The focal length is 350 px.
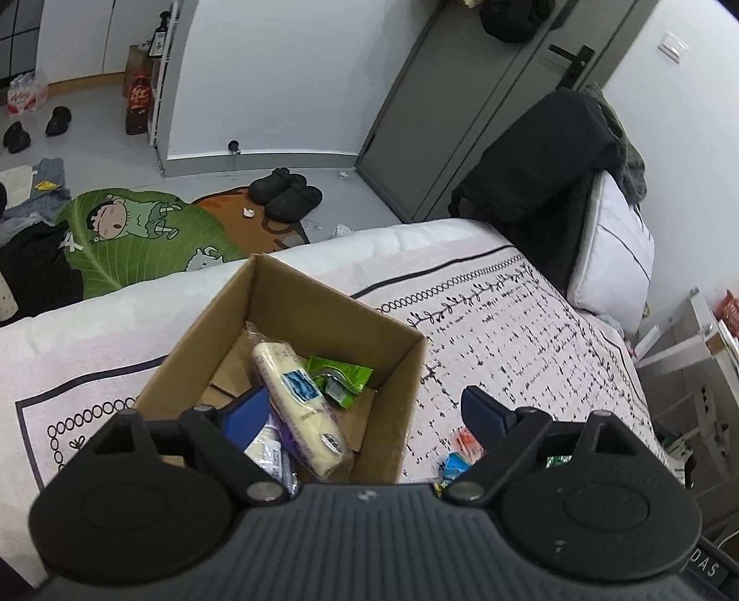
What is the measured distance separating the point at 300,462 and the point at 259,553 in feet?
0.650

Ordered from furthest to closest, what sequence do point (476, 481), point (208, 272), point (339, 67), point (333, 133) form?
point (333, 133) → point (339, 67) → point (208, 272) → point (476, 481)

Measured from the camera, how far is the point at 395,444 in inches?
7.93

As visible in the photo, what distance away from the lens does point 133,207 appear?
85.8 cm

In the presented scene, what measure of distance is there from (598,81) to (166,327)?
1192mm

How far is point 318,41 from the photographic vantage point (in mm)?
920

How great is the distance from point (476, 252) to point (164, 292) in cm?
45.5

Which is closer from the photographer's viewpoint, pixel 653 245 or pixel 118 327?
pixel 118 327

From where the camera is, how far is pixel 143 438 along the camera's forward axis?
0.231 feet

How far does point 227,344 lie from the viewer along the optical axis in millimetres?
267

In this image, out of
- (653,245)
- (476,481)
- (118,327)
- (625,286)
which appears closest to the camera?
(476,481)

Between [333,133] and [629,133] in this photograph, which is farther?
[333,133]

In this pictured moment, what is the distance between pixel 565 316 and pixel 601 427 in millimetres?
512

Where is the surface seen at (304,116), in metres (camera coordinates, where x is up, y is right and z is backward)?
(0.744, -0.239, -1.172)

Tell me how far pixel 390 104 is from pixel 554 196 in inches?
42.35

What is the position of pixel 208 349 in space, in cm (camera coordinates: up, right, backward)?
(-2.9, -11.2, -22.6)

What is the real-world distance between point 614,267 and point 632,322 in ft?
0.699

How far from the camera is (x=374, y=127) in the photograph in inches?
54.93

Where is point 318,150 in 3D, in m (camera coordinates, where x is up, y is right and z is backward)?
(0.678, -0.203, -1.354)

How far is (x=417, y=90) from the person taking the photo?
3.893ft

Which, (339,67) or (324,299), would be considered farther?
(339,67)

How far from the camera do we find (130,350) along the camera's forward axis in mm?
240

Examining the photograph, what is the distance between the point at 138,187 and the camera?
3.028 ft
